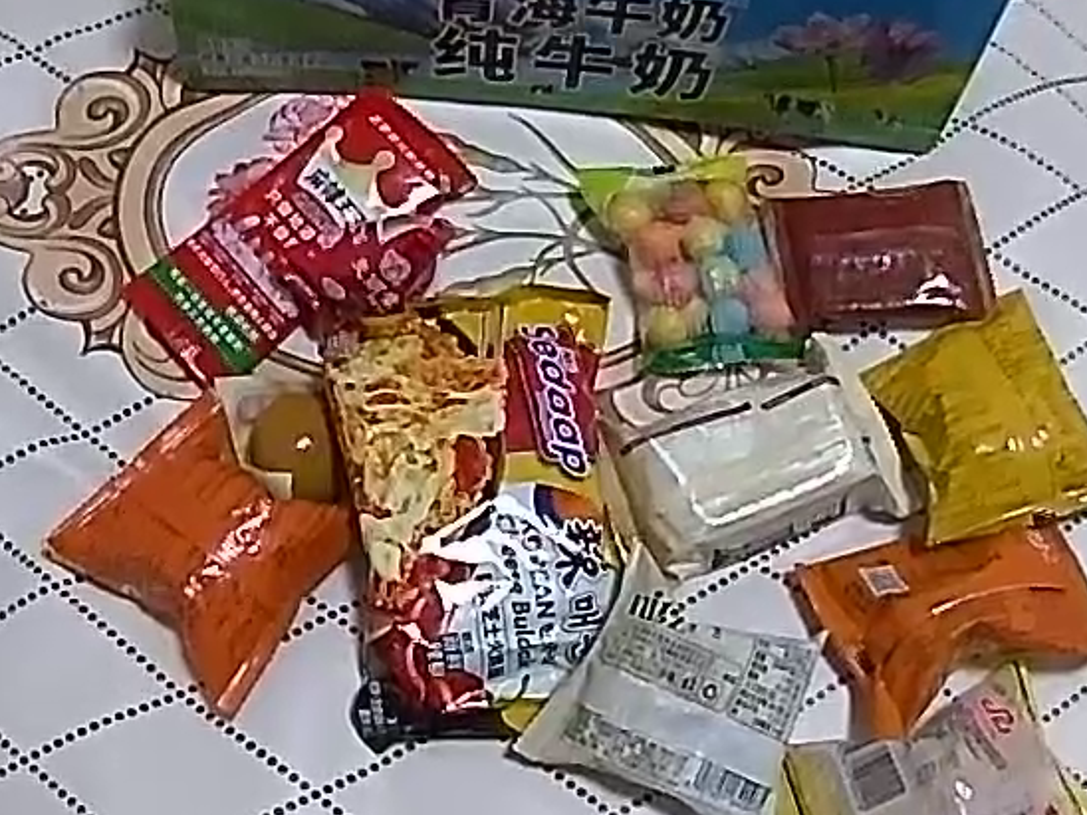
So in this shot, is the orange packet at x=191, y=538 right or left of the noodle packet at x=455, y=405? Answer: Left
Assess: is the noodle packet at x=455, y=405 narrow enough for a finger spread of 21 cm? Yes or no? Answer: Yes
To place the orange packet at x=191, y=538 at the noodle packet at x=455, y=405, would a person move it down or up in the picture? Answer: Up
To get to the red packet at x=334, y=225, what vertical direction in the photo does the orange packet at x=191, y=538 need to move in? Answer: Up
